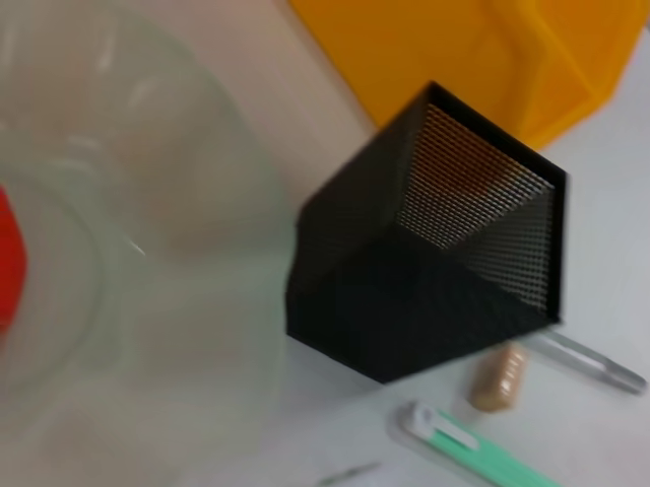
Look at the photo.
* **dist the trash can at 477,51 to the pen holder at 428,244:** 5.4 in
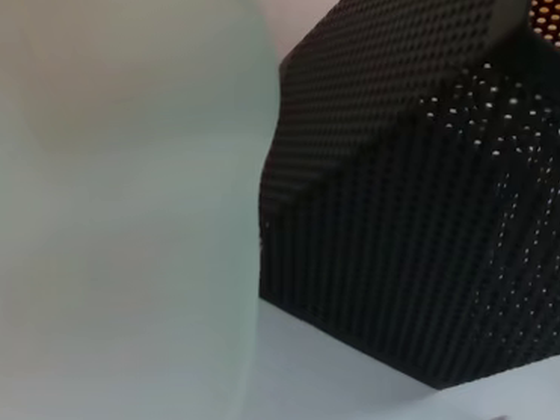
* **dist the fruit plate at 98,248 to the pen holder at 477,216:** 2.9 in
